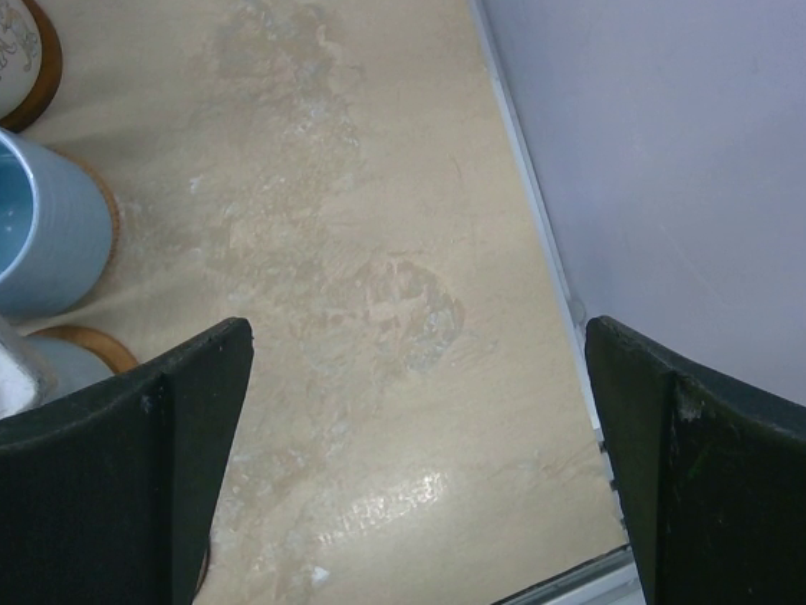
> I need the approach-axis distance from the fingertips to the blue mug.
Approx. 8.9 cm
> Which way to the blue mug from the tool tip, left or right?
Left
